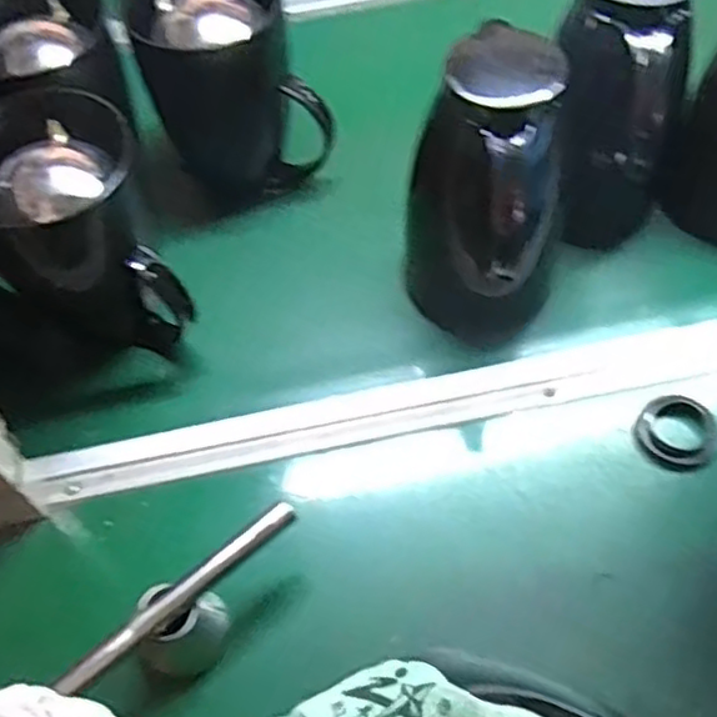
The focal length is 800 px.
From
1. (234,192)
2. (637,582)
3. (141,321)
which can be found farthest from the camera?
(234,192)

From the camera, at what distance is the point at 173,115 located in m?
0.674

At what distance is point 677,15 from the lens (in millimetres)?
568

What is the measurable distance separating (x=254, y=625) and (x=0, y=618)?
192 millimetres

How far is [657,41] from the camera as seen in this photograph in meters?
0.559

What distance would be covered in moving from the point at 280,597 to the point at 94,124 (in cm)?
39.2

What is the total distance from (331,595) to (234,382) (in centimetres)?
20.6

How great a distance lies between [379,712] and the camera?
0.284m

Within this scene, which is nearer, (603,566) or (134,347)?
(603,566)

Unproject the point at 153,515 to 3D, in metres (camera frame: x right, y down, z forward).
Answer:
(-0.159, 0.121, 0.607)

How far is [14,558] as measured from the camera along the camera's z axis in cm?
57.9

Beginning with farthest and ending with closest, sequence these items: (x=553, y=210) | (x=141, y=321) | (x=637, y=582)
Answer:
(x=141, y=321) > (x=553, y=210) > (x=637, y=582)

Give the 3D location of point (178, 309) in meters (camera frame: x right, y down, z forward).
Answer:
(-0.137, -0.037, 0.602)

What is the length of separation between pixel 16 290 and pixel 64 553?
7.94 inches

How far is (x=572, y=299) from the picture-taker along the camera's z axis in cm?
67.5

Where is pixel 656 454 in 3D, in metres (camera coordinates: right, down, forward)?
(0.221, 0.071, 0.592)

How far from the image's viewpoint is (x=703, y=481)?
0.578m

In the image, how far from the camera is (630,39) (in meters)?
0.558

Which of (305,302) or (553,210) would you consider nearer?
(553,210)

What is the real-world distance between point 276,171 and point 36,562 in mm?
396

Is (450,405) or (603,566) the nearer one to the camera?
(603,566)

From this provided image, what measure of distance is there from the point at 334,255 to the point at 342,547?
31.7 centimetres

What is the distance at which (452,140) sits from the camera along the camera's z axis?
55.1 centimetres
